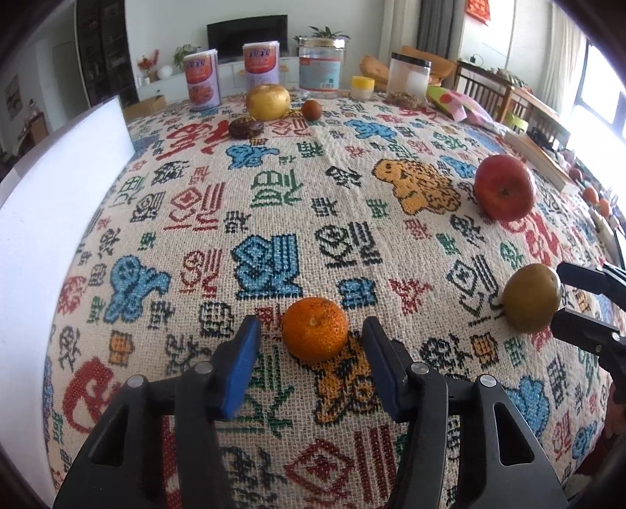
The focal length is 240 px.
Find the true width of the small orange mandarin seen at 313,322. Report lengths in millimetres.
Close to 30 millimetres.
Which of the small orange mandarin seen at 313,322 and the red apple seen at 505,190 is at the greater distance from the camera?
The red apple is deeper.
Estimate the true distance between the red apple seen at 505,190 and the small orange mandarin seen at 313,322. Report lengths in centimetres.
My estimate is 20.1 centimetres.
